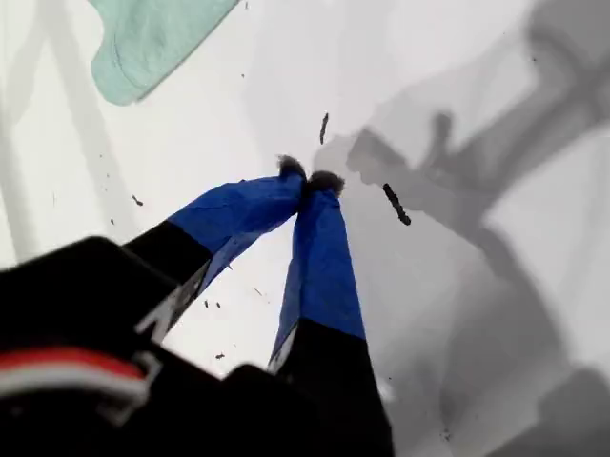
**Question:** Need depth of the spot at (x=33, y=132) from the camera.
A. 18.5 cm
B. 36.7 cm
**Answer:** B. 36.7 cm

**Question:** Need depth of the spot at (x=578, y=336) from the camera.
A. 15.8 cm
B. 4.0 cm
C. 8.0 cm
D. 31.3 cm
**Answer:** A. 15.8 cm

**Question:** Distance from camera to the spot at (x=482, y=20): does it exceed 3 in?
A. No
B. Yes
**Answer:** B. Yes

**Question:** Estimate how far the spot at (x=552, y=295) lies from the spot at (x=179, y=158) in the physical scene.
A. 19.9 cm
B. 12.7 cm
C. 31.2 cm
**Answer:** A. 19.9 cm

